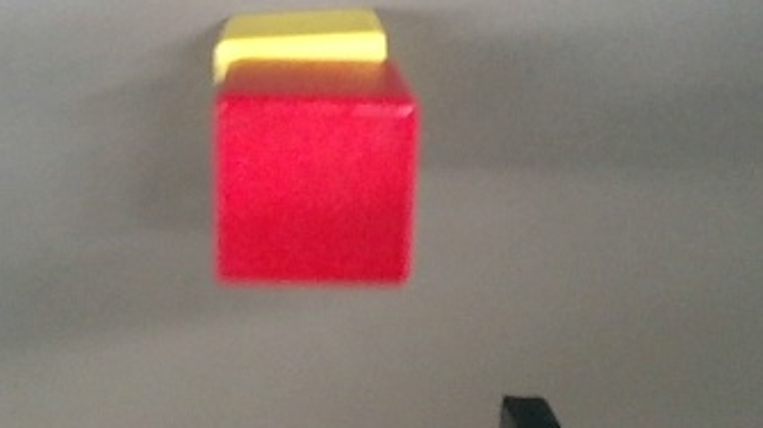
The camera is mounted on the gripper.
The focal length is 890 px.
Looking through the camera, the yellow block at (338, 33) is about 263 mm away.
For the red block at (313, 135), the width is 48 mm.
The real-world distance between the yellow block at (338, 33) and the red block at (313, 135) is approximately 59 mm.
